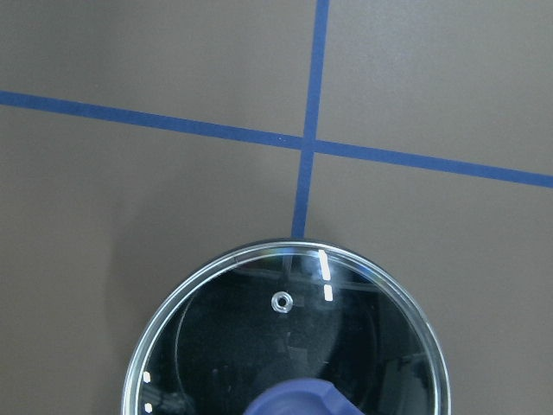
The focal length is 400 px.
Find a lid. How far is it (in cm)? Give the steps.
Pixel: (258, 346)
Edge pixels: (146, 327), (431, 327)
Span in the image = 431 − 146 = 285 px
Physical span ≈ 15.7 cm
Distance = focal length × physical span ÷ span in the image = 400 × 15.7 ÷ 285 = 22.0 cm
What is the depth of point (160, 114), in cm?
30.1
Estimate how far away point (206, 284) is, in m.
0.239
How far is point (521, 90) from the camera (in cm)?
33.0
